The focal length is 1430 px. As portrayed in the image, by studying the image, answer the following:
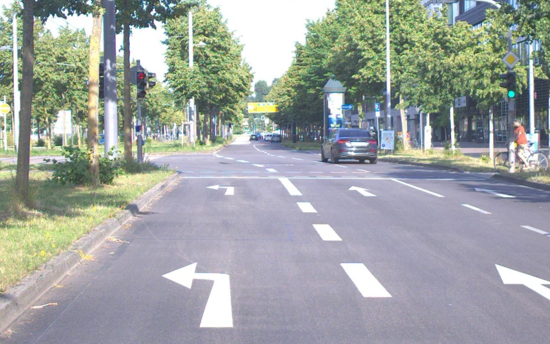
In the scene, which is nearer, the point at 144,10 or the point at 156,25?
the point at 144,10

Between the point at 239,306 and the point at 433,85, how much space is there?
55495mm

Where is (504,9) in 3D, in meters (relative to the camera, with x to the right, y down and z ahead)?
(6.52, -4.60, 40.68)

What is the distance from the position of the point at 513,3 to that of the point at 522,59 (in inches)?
139

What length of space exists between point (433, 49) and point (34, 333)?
57694 mm

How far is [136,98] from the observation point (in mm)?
40136

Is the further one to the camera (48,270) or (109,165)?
(109,165)

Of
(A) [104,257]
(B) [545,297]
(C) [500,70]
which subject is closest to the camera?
(B) [545,297]

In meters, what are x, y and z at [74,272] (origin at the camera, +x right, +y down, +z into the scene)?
(-1.94, 0.97, 13.86)

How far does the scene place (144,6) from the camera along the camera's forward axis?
123 ft

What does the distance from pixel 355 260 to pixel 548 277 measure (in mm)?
2414

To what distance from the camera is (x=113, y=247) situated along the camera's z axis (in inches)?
683

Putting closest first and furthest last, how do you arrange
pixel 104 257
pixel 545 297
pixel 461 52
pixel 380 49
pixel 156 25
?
1. pixel 545 297
2. pixel 104 257
3. pixel 156 25
4. pixel 461 52
5. pixel 380 49

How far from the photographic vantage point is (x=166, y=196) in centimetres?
2809

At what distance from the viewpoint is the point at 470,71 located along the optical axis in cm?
5796

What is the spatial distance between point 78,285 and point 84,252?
192cm

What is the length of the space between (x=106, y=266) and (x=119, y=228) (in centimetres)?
377

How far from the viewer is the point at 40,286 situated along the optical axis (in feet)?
39.3

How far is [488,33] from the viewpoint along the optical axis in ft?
162

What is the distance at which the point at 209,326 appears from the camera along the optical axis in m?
10.7

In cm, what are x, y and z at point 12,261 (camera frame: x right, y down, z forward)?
(-256, 86, 1391)

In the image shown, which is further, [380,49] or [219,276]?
[380,49]

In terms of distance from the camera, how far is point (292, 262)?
15.8m
